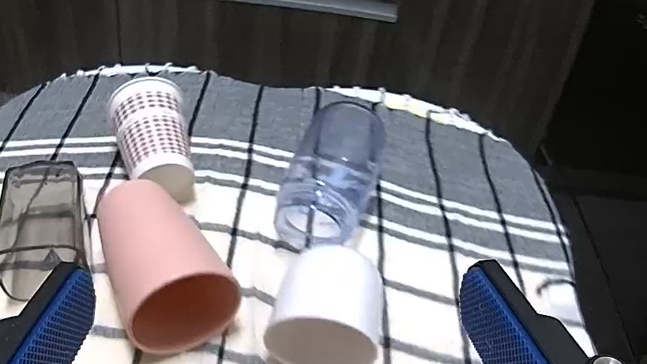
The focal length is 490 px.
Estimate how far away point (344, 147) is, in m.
0.370
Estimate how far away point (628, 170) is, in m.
0.669
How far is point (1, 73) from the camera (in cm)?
114.5
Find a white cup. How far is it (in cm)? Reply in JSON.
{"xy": [324, 328], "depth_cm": 25.0}
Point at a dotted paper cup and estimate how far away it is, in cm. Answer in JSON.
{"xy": [144, 111], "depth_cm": 39.3}
